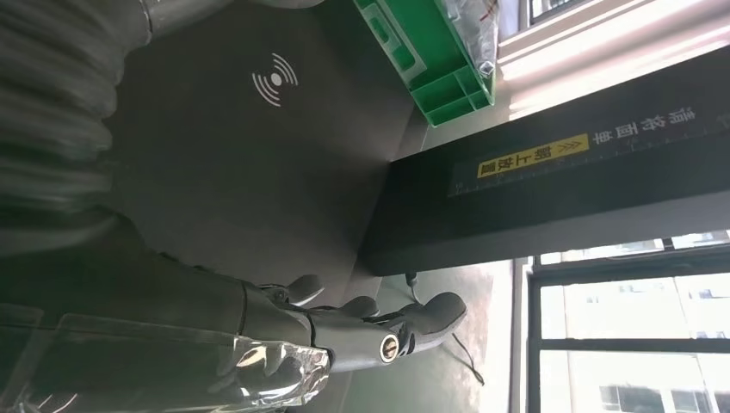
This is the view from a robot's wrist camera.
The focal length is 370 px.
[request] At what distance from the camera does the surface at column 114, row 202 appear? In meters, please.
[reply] Depth: 0.197 m.
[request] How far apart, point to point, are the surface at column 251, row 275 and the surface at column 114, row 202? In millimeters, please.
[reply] approx 96 mm
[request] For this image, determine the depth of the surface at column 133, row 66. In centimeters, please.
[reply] Its depth is about 22.2 cm.
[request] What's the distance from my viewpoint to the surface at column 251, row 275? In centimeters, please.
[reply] 25.8 cm or so.
